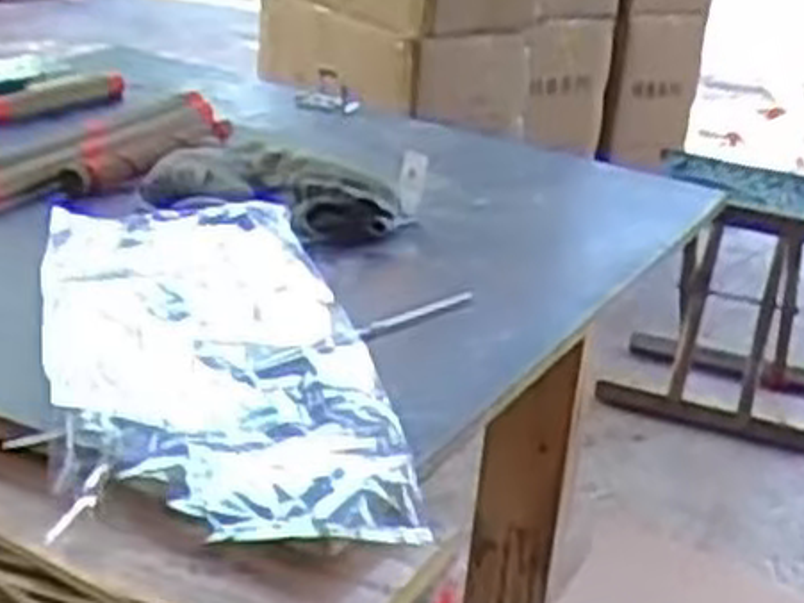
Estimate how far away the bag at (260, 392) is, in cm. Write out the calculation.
Edge pixels: (44, 373), (379, 373)
Actual span ≈ 19.5 cm
Span in pixels = 379 − 44 = 335 px
Focal length ≈ 1300 px
Distance = focal length × actual span ÷ span in pixels = 1300 × 19.5 ÷ 335 = 75.7 cm
